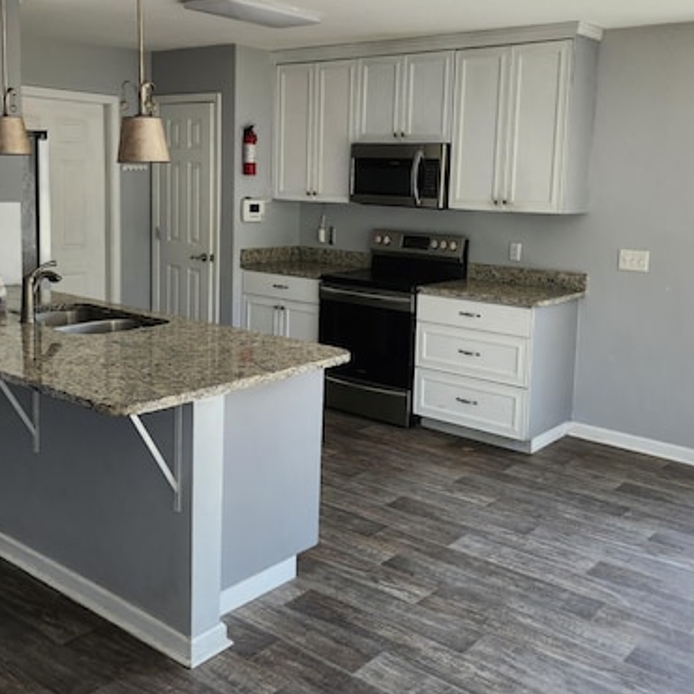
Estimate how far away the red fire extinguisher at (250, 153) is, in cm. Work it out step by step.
Opposite edges: (250, 123), (248, 176)
True span ≈ 35.8 cm
Span in the image = sqrt((250 - 248)^2 + (176 - 123)^2) = 53 px
Focal length ≈ 800 px
Distance = focal length * true span / span in the image = 800 * 35.8 / 53 = 540.4 cm
